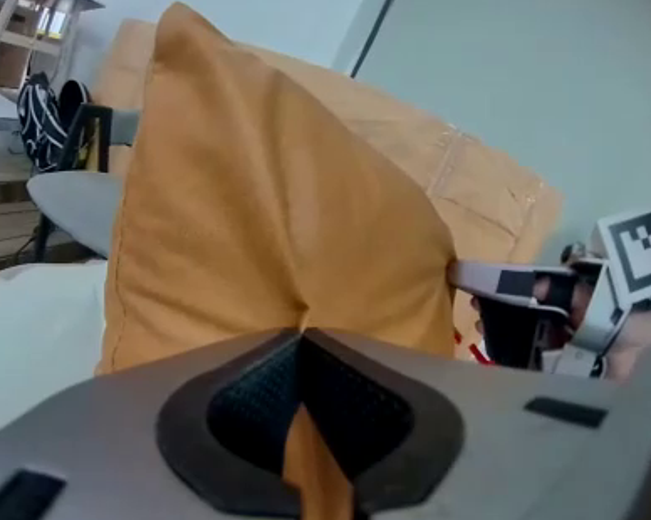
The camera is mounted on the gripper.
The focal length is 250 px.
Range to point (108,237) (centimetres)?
40.2 cm
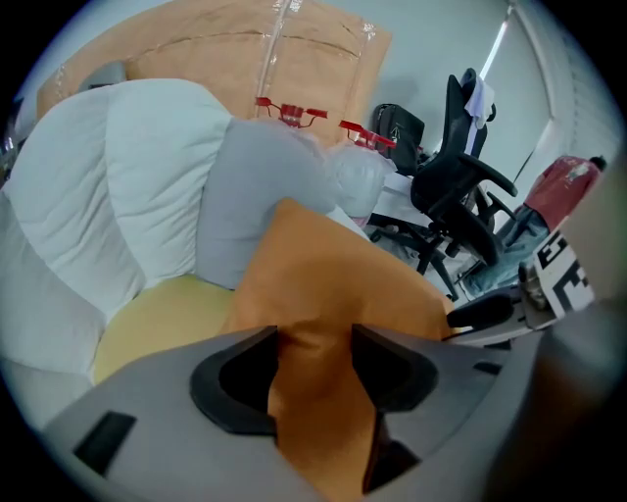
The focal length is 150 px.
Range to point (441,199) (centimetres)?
44.3 cm
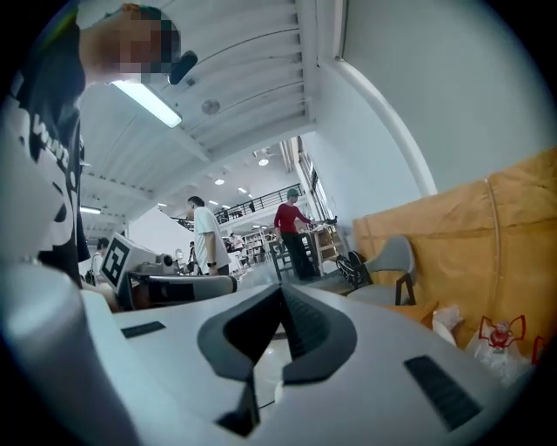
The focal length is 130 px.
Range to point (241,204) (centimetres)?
450.2 cm
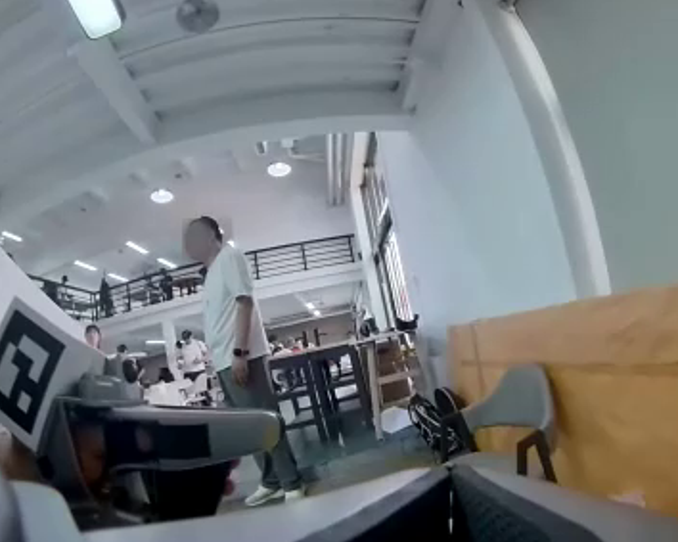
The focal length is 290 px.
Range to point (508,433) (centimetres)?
113.5 cm
